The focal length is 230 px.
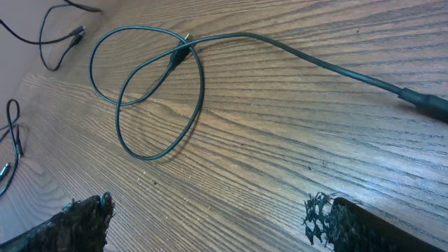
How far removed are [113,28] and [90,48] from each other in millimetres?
75

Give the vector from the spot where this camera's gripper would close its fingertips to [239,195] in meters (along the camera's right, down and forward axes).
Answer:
(0.013, 0.020, 0.083)

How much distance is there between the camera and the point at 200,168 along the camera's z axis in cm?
20.7

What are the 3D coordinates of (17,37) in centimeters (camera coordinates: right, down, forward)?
(-60.9, -26.0, 66.9)

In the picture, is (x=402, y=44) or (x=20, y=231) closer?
(x=402, y=44)

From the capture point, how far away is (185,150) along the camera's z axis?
0.225 metres

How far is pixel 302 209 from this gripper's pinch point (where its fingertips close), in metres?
0.080

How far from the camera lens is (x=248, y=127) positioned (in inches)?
7.68

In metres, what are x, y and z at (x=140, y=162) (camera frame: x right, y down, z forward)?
(-0.092, 0.042, 0.255)

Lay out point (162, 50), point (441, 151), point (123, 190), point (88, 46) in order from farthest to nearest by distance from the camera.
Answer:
point (88, 46) > point (162, 50) > point (123, 190) > point (441, 151)

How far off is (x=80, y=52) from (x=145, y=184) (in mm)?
418

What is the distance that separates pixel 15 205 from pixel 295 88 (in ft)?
1.642

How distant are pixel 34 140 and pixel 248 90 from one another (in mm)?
479

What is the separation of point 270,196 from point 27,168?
1.576 feet

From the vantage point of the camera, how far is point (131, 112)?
0.987 feet

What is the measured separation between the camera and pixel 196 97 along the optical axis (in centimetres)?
24.3

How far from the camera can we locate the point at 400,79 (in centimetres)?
14.6

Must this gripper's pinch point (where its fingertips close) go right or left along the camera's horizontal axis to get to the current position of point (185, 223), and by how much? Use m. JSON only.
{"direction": "left", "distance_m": 0.031}

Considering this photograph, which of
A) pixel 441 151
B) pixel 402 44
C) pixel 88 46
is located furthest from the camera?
pixel 88 46

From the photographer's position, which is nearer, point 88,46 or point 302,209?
point 302,209

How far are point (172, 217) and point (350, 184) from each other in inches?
5.82

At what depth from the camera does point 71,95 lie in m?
0.436

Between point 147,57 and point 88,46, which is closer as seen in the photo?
point 147,57

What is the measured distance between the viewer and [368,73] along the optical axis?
0.158m

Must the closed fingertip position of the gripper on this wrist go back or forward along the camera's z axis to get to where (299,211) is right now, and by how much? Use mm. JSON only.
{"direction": "forward", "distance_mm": 56}

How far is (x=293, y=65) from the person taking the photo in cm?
19.3

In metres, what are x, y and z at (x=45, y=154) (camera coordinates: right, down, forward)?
(-0.317, 0.054, 0.403)
